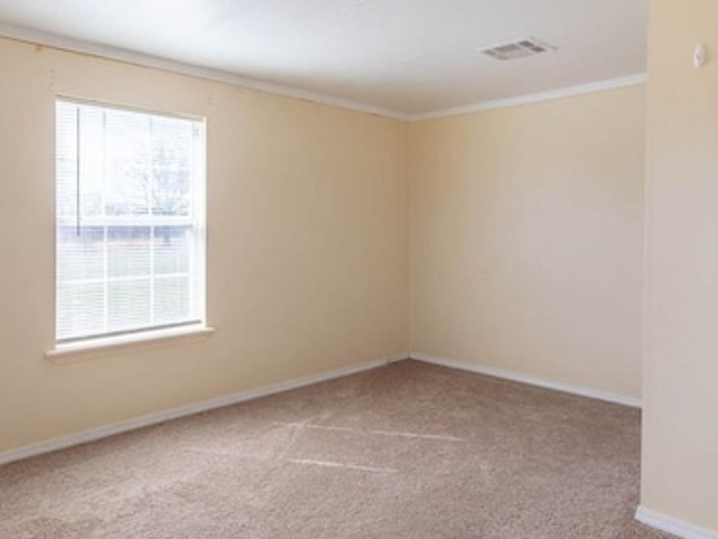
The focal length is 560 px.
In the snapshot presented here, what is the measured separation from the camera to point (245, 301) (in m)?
4.21

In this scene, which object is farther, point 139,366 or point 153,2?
point 139,366

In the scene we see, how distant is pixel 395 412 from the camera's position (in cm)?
412

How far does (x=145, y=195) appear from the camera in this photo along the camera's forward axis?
356 cm

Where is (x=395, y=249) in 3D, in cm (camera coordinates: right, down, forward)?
(33, -21, 552)

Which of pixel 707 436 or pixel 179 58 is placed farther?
pixel 179 58

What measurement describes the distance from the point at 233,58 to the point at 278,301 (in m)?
1.89

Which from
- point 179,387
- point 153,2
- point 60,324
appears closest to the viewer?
point 153,2

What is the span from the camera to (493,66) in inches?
154

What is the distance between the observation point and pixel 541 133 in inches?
188

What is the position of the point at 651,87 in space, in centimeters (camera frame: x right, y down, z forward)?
(129, -82, 263)

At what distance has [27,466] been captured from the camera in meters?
2.95

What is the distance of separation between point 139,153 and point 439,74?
221 centimetres

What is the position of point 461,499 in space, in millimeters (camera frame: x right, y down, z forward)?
(479, 1118, 2896)

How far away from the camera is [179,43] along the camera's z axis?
10.5 feet

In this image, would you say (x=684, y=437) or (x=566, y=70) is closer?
(x=684, y=437)

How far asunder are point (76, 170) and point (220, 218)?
42.4 inches

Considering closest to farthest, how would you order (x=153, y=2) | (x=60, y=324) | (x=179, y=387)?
(x=153, y=2) → (x=60, y=324) → (x=179, y=387)

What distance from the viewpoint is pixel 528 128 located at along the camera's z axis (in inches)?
191

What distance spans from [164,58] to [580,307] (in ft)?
12.1

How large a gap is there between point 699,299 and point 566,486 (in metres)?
1.19

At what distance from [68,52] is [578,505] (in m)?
3.69

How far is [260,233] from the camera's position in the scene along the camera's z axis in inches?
168
